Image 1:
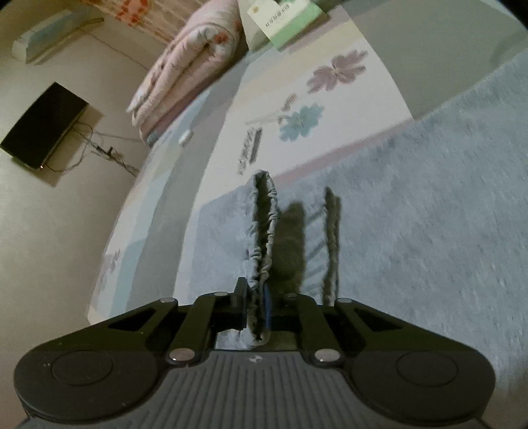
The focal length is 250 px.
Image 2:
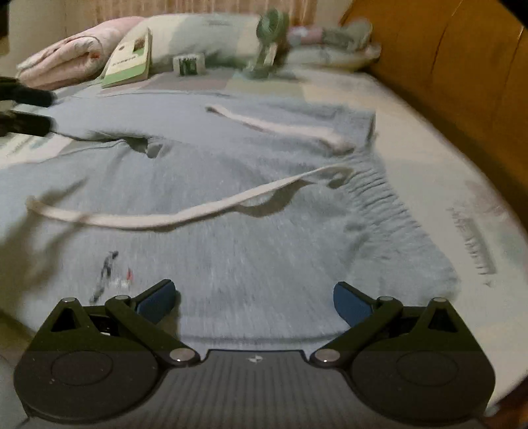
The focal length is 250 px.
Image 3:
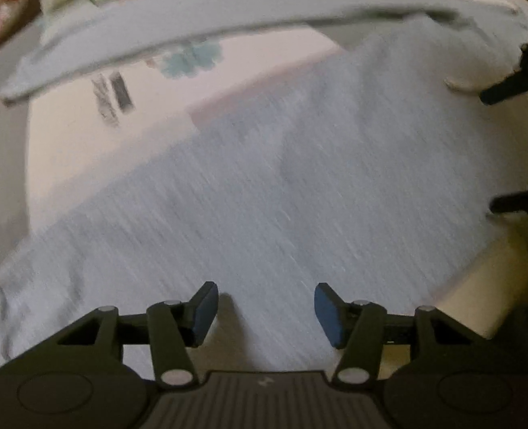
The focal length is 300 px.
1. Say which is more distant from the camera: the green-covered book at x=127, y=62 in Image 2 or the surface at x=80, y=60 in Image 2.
the surface at x=80, y=60 in Image 2
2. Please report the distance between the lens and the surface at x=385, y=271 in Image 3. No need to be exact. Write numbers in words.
seventeen centimetres
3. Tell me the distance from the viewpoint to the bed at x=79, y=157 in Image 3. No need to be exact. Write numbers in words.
twenty-four centimetres
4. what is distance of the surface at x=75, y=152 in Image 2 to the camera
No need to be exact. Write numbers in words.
twenty-eight centimetres
